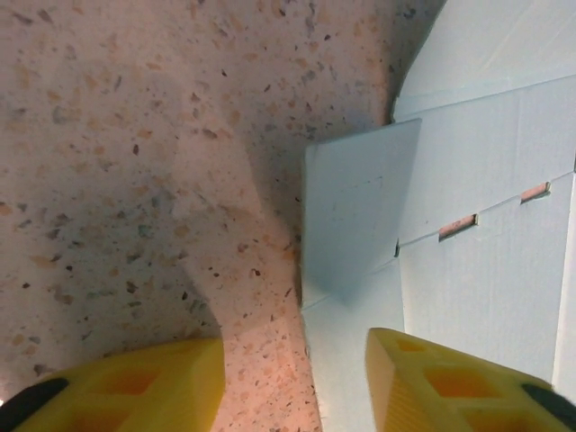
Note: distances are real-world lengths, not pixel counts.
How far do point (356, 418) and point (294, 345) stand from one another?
0.04 m

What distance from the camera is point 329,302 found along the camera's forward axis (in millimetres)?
104

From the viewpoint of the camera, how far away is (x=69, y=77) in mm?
64

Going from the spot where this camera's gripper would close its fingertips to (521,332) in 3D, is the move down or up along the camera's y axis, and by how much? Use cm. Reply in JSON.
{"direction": "down", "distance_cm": 2.0}

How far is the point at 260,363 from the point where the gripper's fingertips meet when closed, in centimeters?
1.2

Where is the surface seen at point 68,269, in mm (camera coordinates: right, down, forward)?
(-45, 11, 71)

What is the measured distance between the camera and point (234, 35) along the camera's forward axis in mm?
75

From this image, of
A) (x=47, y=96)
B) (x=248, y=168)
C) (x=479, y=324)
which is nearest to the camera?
(x=47, y=96)

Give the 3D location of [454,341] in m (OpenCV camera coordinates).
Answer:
(0.066, 0.050, 0.138)

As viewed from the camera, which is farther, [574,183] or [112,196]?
[574,183]

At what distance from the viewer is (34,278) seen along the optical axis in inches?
2.69

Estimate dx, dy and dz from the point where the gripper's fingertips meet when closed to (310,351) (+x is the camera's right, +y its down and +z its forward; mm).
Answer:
(5, 6, 12)

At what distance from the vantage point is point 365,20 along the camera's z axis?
89mm

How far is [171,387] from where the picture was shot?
0.06 m

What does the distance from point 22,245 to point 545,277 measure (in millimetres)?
194

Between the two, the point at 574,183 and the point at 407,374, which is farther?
the point at 574,183

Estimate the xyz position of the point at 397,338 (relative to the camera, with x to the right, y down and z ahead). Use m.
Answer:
(0.025, 0.029, 0.081)

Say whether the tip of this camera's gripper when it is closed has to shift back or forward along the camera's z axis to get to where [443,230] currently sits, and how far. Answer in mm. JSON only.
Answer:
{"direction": "forward", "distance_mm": 27}

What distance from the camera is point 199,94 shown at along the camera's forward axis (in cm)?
7.5

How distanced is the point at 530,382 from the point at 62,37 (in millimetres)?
105

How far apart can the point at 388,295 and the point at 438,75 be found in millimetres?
70

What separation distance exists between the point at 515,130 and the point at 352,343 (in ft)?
0.31

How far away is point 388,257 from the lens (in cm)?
11.1

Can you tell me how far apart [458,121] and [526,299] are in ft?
0.32

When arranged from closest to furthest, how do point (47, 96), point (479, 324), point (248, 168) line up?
point (47, 96)
point (248, 168)
point (479, 324)

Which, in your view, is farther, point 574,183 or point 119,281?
point 574,183

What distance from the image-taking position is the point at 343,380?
0.373 ft
